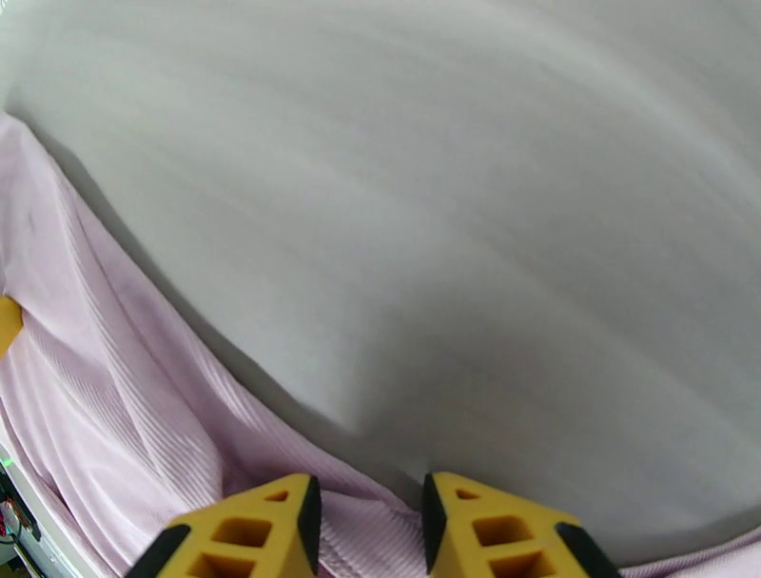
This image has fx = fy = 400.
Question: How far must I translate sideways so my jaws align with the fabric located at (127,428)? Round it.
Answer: Left: 0.10 meters.

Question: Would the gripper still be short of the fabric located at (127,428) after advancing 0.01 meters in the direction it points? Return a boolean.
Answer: True

